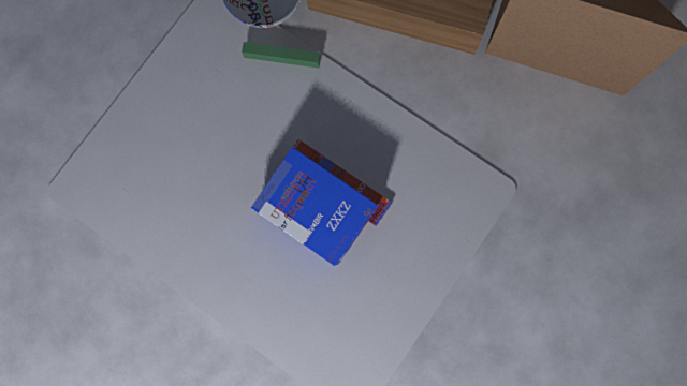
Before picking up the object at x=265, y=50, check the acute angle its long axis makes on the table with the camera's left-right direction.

9°.

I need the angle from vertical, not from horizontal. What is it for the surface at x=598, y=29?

0°.

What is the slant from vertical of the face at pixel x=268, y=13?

90°.

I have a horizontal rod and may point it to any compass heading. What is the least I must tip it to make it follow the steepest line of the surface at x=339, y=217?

9°.

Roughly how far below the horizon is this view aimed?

80°.

